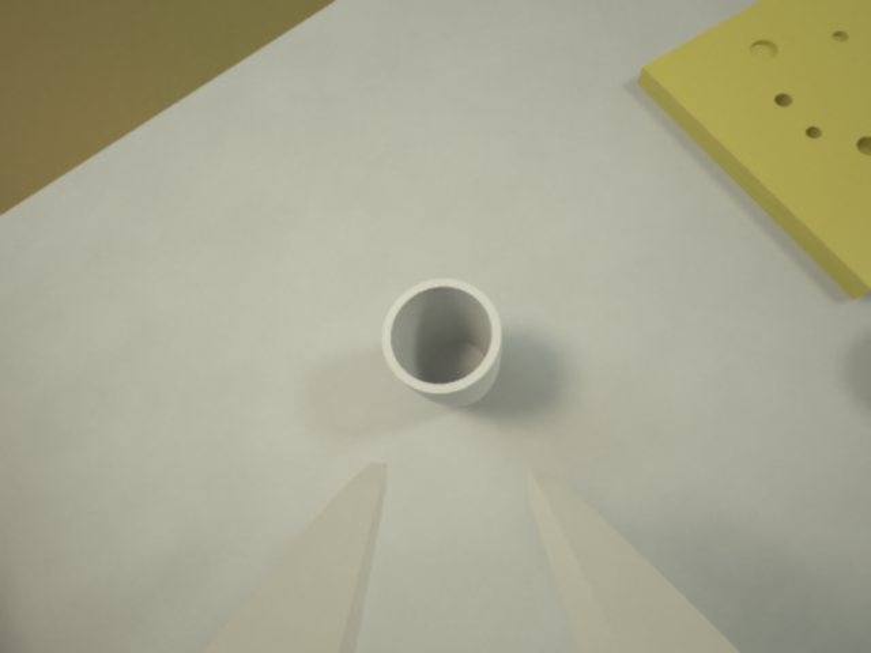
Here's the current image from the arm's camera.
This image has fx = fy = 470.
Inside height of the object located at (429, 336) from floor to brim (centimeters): 7 cm
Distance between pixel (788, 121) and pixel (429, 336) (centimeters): 25 cm
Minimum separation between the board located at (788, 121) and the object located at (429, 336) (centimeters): 18 cm
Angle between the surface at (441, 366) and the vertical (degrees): 90 degrees
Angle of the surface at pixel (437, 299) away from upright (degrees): 1 degree
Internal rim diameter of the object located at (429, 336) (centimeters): 4 cm
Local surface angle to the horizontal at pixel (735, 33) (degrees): 0 degrees
